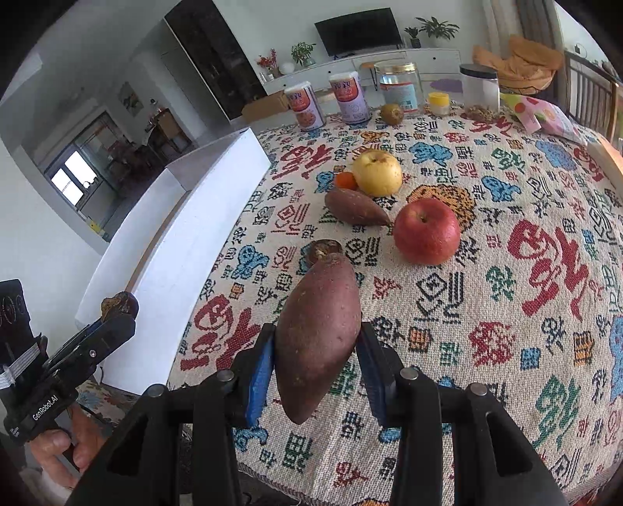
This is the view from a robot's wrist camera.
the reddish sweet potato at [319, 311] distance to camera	10.1cm.
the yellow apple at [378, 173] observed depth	27.0cm.
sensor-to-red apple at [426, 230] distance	19.0cm.
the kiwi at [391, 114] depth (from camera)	38.4cm.
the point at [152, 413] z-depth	5.2cm.
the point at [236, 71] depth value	222.0cm.
